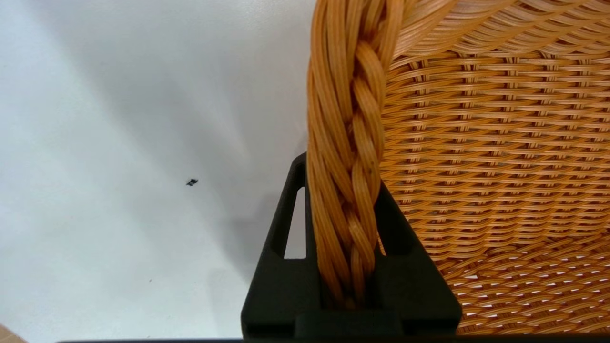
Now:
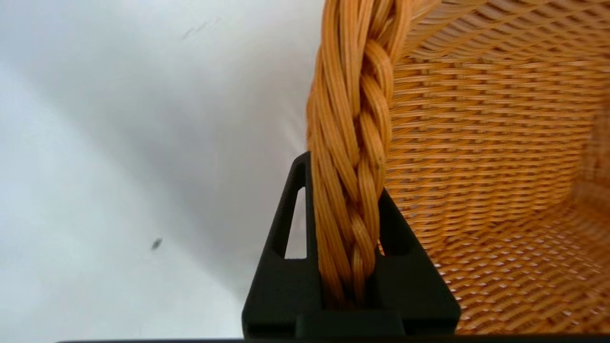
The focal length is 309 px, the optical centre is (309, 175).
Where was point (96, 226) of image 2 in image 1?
[128, 145]
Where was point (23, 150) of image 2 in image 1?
[54, 17]
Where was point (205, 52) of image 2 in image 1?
out of view
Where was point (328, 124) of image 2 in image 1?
moved
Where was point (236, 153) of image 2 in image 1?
hidden
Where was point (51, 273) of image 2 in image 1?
[62, 190]
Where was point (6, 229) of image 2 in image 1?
[16, 121]
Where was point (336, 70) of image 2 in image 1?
moved
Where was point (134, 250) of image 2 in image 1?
[167, 186]
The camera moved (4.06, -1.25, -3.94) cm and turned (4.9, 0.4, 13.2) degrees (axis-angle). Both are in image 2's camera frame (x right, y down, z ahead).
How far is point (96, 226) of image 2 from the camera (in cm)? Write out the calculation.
In image 1: (128, 145)
Lens distortion: small
Corrected for the turn = (128, 145) rotated by (-4.9, -0.4, -13.2) degrees = (126, 214)
Parallax in x = 126 - 96 = 30 px
Pixels from centre = 126 - 309 = -183 px
Depth = (focal length * move right - pixels from centre * move ahead) / parallax = (309 * 4.06 - (-183) * (-3.94)) / 30 = (1254.54 - 721.02) / 30 = 533.52 / 30 = 17.8 cm
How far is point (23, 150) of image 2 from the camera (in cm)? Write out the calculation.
In image 1: (54, 17)
Lens distortion: small
Corrected for the turn = (54, 17) rotated by (-4.9, -0.4, -13.2) degrees = (33, 108)
Parallax in y = 108 - 150 = -42 px
Pixels from centre = 108 - 175 = -67 px
Depth = (focal length * move down - pixels from centre * move ahead) / parallax = (309 * (-1.25) - (-67) * (-3.94)) / (-42) = (-386.25 - 263.98) / (-42) = -650.23 / (-42) = 15.5 cm
